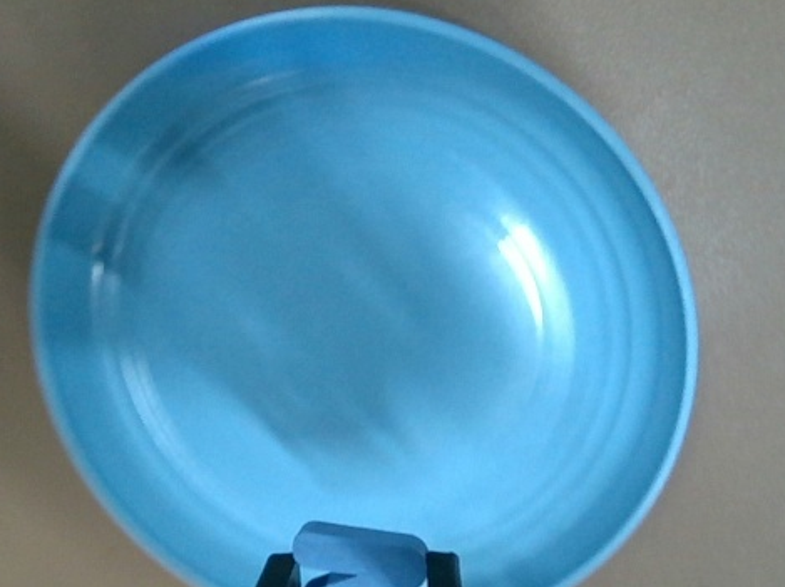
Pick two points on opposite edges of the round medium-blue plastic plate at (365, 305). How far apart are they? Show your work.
Actual span ≈ 19.3 cm
Edges: (30, 299), (696, 320)
Span in pixels = √((696 - 30)² + (320 - 299)²) = 666 px
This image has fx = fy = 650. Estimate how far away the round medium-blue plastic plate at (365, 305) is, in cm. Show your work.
Depth = focal length × actual span / span in pixels = 650 × 19.3 / 666 = 18.8 cm
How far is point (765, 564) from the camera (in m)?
0.225
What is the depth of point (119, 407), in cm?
21.8
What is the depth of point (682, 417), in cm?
18.3
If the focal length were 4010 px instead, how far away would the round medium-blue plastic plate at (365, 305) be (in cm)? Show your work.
Depth = focal length × actual span / span in pixels = 4010 × 19.3 / 666 = 116.2 cm
